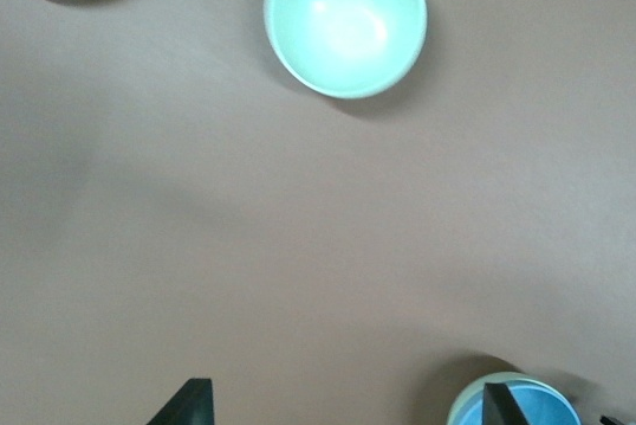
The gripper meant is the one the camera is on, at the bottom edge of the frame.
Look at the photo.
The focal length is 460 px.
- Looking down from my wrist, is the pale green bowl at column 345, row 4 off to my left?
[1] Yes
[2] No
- [1]
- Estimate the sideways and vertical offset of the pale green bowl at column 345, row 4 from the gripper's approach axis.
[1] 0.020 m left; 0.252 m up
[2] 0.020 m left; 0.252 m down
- [1]
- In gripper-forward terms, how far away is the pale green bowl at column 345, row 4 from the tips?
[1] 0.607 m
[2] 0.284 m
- [2]
